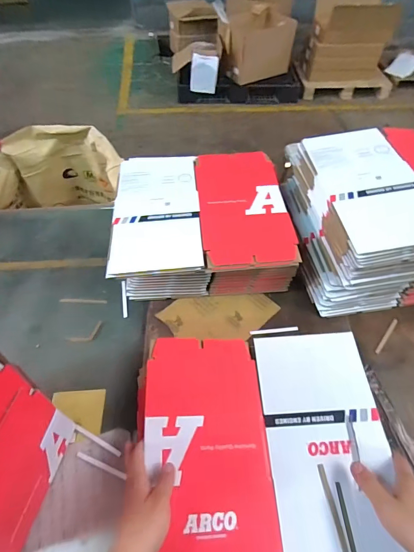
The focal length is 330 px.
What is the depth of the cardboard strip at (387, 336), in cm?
65.6
